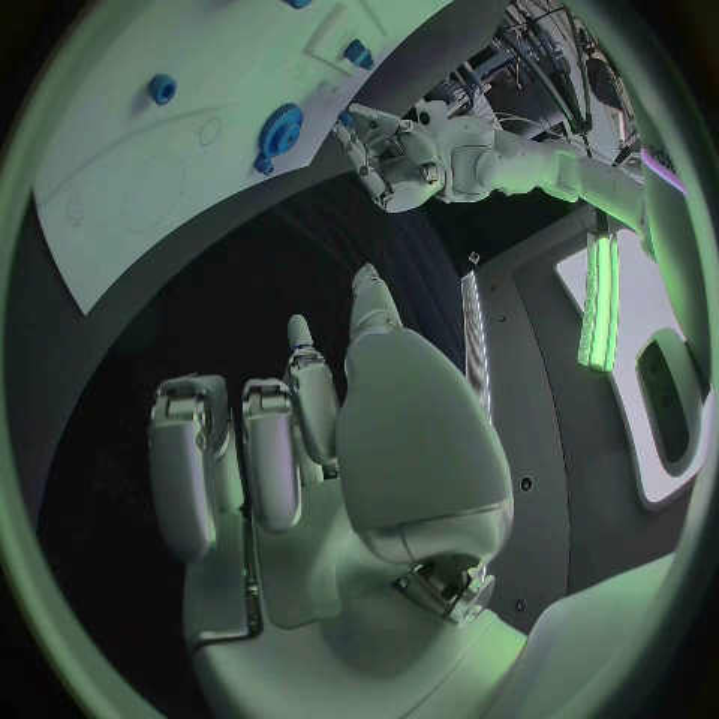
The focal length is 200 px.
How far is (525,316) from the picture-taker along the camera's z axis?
1.654m

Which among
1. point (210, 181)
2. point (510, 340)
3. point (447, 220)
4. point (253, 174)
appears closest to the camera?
point (210, 181)

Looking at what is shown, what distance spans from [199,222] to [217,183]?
2.23 inches

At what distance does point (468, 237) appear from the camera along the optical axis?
2.269 metres

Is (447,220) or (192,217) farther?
(447,220)

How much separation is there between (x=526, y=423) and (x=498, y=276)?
164.6 cm

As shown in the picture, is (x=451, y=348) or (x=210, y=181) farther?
(x=451, y=348)

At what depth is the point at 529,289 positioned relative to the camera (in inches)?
67.90

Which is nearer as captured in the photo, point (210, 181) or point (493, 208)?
point (210, 181)

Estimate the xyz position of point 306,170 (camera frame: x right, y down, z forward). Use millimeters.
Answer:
(-110, -346, 376)

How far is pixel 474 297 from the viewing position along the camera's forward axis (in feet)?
7.635

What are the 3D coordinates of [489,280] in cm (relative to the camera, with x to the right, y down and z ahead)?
(178.1, -82.7, 224.1)

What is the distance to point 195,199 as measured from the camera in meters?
0.150

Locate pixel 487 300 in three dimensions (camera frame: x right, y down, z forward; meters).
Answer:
(1.640, -0.577, 2.125)

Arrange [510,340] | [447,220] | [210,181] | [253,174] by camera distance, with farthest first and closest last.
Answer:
[447,220]
[510,340]
[253,174]
[210,181]

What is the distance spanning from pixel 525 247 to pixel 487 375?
1.702 m

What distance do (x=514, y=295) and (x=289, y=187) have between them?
2514 millimetres

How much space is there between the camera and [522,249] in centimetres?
202.1

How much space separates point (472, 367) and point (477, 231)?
1521mm

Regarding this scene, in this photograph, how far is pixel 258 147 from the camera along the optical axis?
0.173m

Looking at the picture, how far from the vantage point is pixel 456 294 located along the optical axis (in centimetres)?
223.9

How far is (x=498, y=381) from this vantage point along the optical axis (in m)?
1.609

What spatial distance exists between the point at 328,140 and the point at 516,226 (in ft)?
9.883
